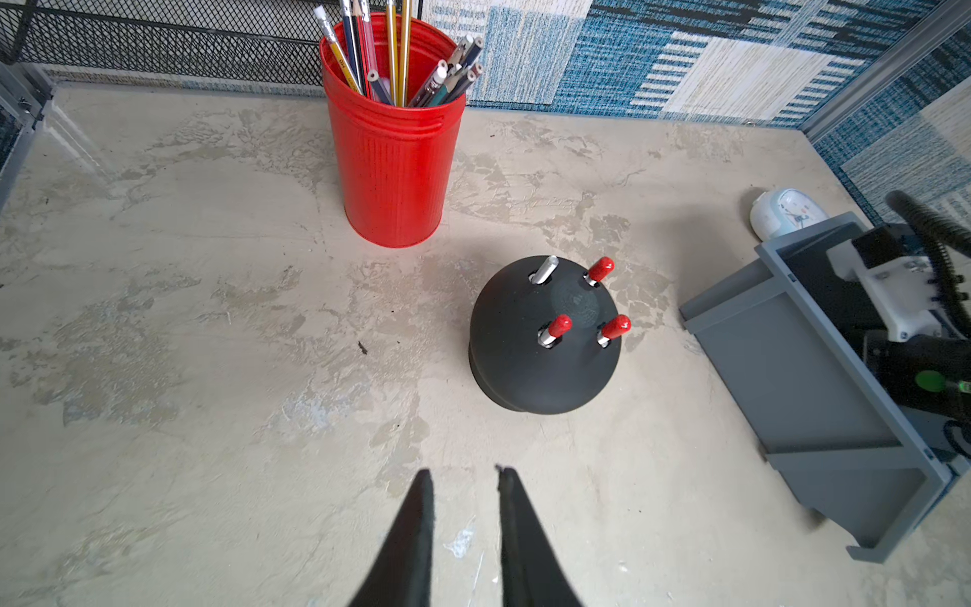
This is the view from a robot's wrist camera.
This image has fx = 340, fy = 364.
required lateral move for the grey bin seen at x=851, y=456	Right
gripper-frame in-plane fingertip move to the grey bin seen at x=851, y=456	Right 30.4 centimeters, down 14.2 centimeters
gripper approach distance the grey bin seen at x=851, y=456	12.5 centimeters
